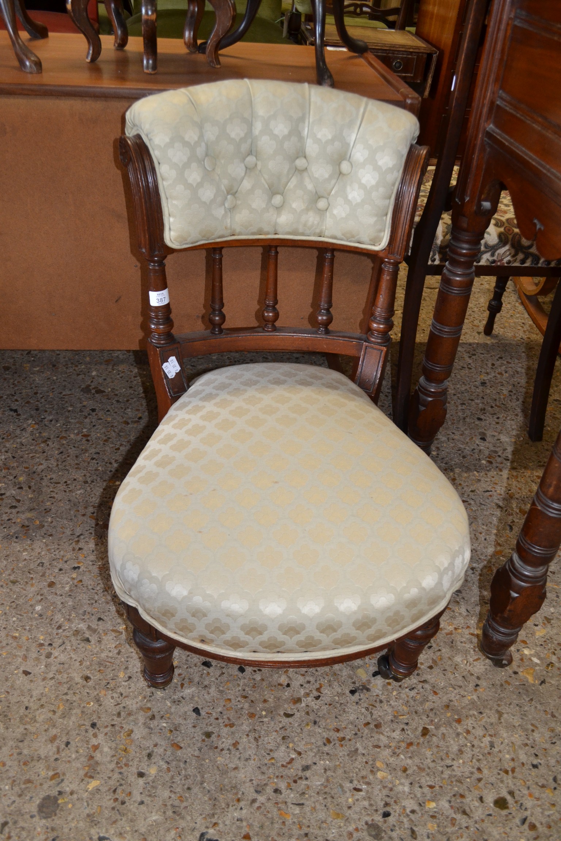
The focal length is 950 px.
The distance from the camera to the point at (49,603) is 1.65 metres.
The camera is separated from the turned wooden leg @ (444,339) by 1.73 metres.
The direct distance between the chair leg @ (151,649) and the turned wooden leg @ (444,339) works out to 0.76 metres.
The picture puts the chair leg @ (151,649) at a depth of 1.40 metres.
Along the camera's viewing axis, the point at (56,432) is 2.03 metres out.
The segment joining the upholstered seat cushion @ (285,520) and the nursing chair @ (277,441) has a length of 0.14 metres.
